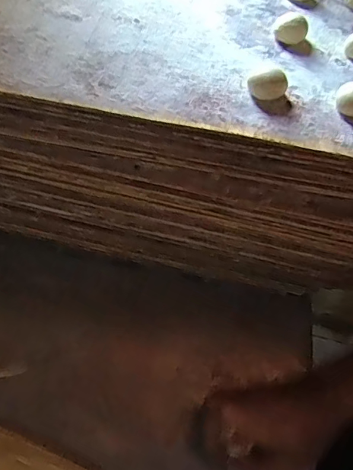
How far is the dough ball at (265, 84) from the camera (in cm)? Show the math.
Opposite edges: (246, 84), (288, 84)
Actual size ≈ 3.8 cm
Size in the image = 288 - 246 = 42 px
Focal length ≈ 450 px
Distance = focal length * actual size / size in the image = 450 * 3.8 / 42 = 40.7 cm
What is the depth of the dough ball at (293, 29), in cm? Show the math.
Opposite edges: (273, 29), (308, 29)
Actual size ≈ 3.6 cm
Size in the image = 308 - 273 = 35 px
Distance = focal length * actual size / size in the image = 450 * 3.6 / 35 = 46.3 cm
